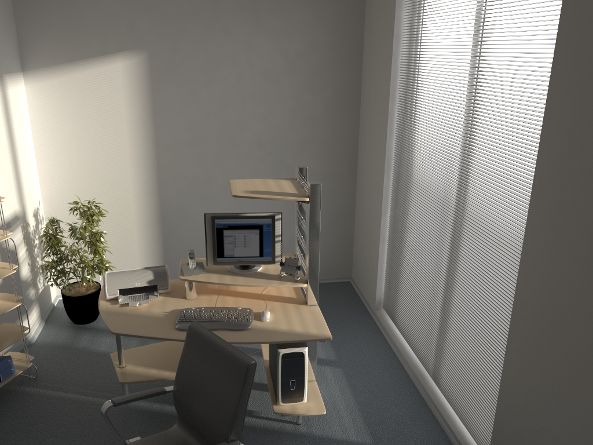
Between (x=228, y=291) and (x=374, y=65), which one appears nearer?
(x=228, y=291)

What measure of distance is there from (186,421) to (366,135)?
3127mm

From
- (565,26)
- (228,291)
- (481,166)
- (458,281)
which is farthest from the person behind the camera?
(228,291)

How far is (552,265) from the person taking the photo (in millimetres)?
2250

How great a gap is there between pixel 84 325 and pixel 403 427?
9.43 ft

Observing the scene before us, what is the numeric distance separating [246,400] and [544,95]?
193cm

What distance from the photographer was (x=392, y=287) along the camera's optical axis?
177 inches

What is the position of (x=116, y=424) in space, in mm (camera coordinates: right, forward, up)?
(-1181, 3373, -1326)

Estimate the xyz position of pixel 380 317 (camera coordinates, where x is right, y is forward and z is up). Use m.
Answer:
(0.76, 4.67, -0.86)

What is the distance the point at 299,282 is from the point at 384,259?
1455mm

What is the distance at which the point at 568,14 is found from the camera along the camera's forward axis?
208cm

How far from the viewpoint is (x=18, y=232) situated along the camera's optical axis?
4136 mm

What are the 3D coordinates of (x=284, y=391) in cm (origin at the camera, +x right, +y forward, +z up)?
(-8, 331, -109)

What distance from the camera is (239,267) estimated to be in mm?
3575

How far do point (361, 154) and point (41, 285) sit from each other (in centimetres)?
320

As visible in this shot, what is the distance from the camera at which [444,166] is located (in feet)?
11.2

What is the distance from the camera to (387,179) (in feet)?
14.4

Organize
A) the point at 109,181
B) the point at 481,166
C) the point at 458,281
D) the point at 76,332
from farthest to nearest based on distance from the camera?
the point at 109,181 > the point at 76,332 > the point at 458,281 > the point at 481,166

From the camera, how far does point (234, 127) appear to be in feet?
15.8

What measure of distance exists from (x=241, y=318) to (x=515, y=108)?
196cm

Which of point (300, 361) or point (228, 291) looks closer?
point (300, 361)

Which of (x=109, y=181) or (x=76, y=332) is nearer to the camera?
(x=76, y=332)

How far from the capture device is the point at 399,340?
429 cm
